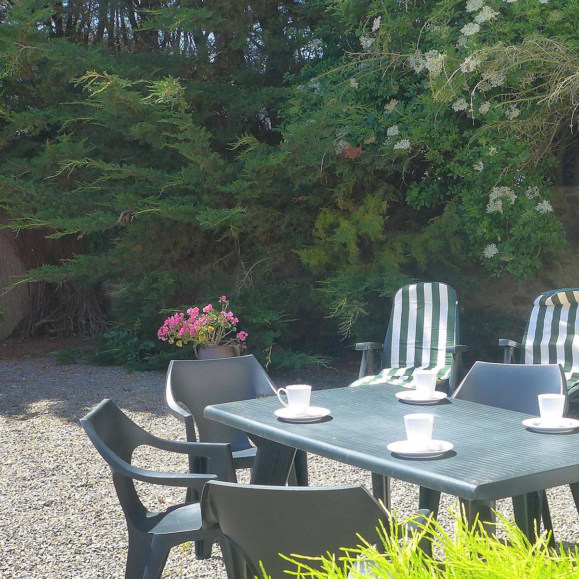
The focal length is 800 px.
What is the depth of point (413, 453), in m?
2.293
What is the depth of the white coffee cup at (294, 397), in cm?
286.3
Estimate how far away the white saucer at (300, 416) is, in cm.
282.8
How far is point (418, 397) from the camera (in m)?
3.212
